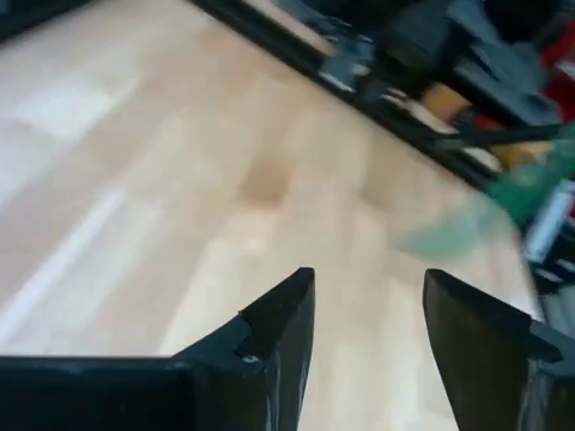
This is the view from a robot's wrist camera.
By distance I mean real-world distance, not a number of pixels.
From pixel (452,96) to pixel (375,50) it is 19.1 inches.
distance from pixel (401,202) to pixel (494,204) is roughly 10.5 inches
The depth of pixel (401,202) is 21.2 inches.
Of pixel (375,50) and pixel (494,204), the shallower in depth is pixel (375,50).
The camera's distance to pixel (386,195) comes out to 20.9 inches.
The camera is separated from pixel (20,141) by 12.8 inches.
In camera coordinates, pixel (452,96) has a depth of 38.1 inches.
